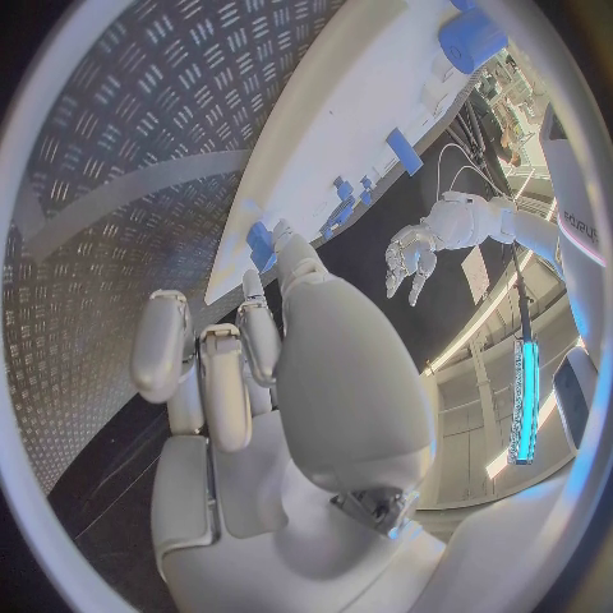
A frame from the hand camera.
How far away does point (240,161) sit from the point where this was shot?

2.7 inches

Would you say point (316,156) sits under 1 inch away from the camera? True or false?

False

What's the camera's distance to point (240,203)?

3.4 inches

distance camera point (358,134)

3.5 inches

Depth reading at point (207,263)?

4.6 inches

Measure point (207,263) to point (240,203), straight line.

2.0 inches

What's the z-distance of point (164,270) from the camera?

3.1 inches

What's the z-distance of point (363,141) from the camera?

3.9 inches

